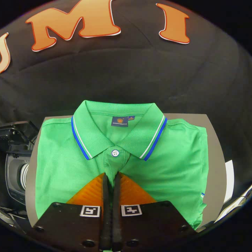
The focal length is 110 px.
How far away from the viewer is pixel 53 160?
5.80 inches

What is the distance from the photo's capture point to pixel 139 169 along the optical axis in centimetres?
14.9

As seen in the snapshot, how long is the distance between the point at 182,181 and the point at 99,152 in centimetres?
13.6

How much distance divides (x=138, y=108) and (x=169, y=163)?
0.432 ft

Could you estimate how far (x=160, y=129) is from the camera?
18.3cm

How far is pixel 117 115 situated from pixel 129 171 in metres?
0.121

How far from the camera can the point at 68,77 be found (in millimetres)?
396

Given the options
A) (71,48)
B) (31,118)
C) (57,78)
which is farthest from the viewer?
(31,118)

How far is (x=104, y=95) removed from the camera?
522 millimetres

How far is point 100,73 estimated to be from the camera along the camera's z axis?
16.20 inches

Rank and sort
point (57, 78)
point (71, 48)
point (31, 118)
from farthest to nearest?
point (31, 118) > point (57, 78) > point (71, 48)

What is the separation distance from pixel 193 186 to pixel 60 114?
2.325 ft

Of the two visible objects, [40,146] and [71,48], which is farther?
[71,48]

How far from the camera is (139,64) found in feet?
1.286

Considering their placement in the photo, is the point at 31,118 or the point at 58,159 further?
the point at 31,118

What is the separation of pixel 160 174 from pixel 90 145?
0.116 metres

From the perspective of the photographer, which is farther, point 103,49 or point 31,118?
point 31,118

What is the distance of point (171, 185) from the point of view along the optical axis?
0.130 metres

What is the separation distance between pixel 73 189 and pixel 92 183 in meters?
0.043

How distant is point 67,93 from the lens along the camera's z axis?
0.469 meters

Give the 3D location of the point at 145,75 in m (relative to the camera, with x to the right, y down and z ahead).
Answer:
(0.093, -0.253, 0.441)

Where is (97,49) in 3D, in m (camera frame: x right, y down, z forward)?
(-0.091, -0.325, 0.308)

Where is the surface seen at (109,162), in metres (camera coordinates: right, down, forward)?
(-0.022, 0.058, 0.149)
